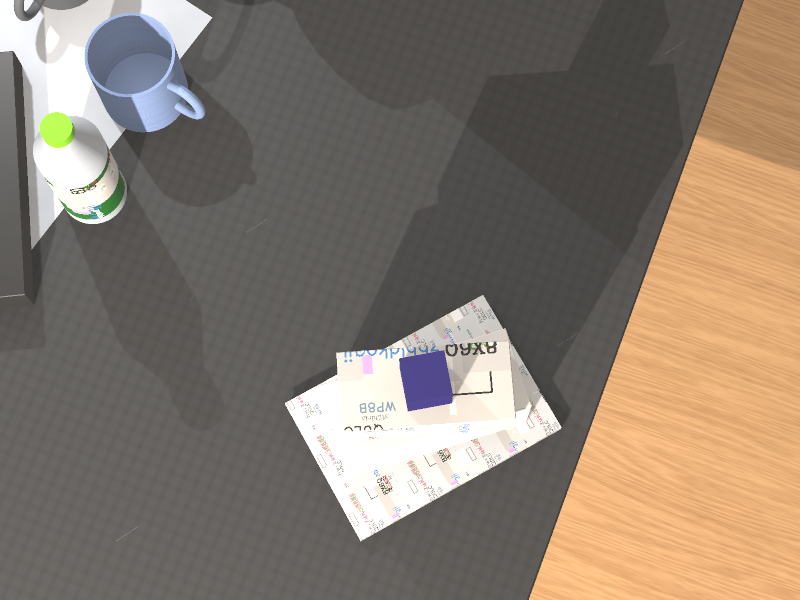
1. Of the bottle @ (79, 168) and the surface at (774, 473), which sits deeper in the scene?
That would be the surface at (774, 473).
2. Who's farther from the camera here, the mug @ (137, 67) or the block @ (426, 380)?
The farther one is the mug.
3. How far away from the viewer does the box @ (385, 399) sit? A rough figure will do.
I'd estimate 1.5 m.
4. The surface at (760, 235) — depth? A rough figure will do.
The surface at (760, 235) sits about 2.4 m away.
